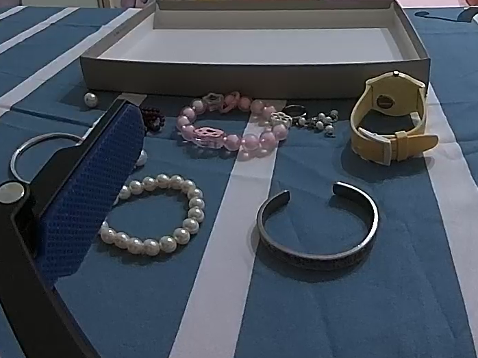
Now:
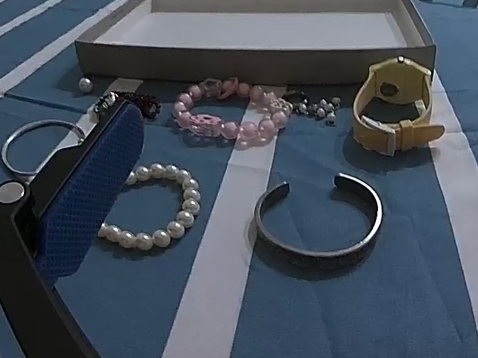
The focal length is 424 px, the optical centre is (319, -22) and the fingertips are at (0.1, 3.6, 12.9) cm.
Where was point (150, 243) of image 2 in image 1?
[157, 249]
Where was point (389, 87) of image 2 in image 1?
[385, 100]
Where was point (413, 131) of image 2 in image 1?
[409, 141]
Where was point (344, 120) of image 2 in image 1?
[341, 131]
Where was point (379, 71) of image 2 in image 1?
[376, 84]
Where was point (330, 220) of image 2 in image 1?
[329, 226]
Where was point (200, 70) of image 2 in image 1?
[203, 84]
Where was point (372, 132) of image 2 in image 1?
[369, 143]
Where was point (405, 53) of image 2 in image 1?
[400, 66]
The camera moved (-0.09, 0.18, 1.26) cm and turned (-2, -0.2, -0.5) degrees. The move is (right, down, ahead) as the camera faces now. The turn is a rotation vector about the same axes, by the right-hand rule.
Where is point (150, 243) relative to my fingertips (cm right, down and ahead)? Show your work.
Same point in image 1: (157, 249)
Lens distortion: too large to triangulate
Depth ≈ 16.9 cm
Right of the camera ≈ -8.5 cm
Down from the camera ≈ 13.3 cm
From the fingertips = (right, down, depth) − fingertips = (-8.5, 13.3, 16.9) − (0.1, 3.6, 12.9) = (-8.6, 9.7, 4.0) cm
Is that point where the fingertips would close? no
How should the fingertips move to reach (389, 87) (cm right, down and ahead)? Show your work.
Same point in image 1: (385, 100)
Lens distortion: small
Corrected for the turn = (385, 100) rotated by (2, 0.2, 0.5) degrees = (385, 85)
Shift in x = 385 − 389 = -4 px, too small to triangulate
Depth ≈ 31.6 cm
Right of the camera ≈ 5.3 cm
Down from the camera ≈ 8.4 cm
From the fingertips = (right, down, depth) − fingertips = (5.3, 8.4, 31.6) − (0.1, 3.6, 12.9) = (5.2, 4.8, 18.7) cm
Is that point where the fingertips would close? no
